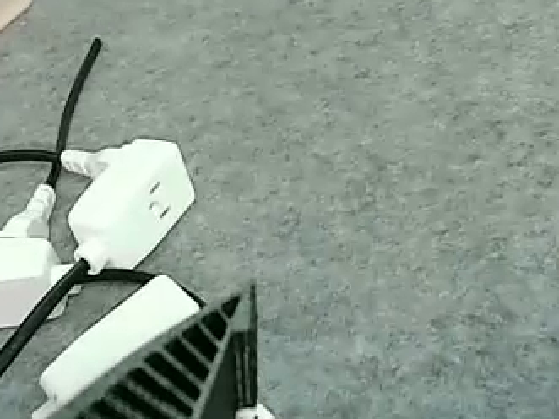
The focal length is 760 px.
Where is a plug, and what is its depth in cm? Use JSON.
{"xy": [130, 206], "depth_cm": 26.8}
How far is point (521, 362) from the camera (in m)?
0.218
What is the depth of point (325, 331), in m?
0.242
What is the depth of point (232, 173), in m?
0.309
